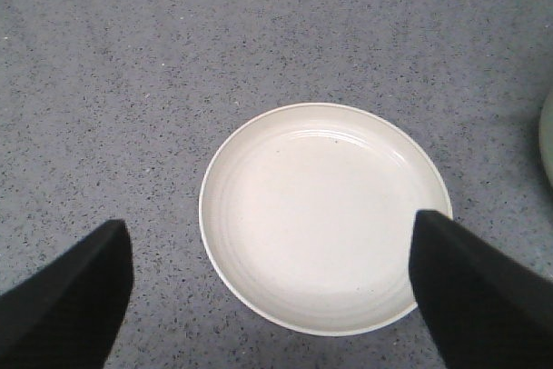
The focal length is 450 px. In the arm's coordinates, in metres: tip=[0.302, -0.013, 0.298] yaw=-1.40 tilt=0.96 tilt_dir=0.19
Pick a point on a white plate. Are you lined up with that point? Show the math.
White plate: pixel (313, 192)
Going straight down, the gripper lands at: (271, 360)
Offset right in the image ≈ 0.036 m
Offset up in the image ≈ 0.125 m
Image right, in the arm's axes = (cos(yaw), sin(yaw)) = (cos(-1.40), sin(-1.40)) = (0.170, -0.985)
Image up, in the arm's axes = (-sin(yaw), cos(yaw)) = (0.985, 0.170)
Move = offset right × image right + offset up × image up = 0.036 × (0.170, -0.985) + 0.125 × (0.985, 0.170) = (0.129, -0.014) m
New position = tip + move = (0.302, -0.013) + (0.129, -0.014) = (0.431, -0.027) m
Distance to move = √(0.129² + (-0.014)²) = 0.130 m
Lined up (within 0.02 m)? 0.130 ≥ 0.02, so no
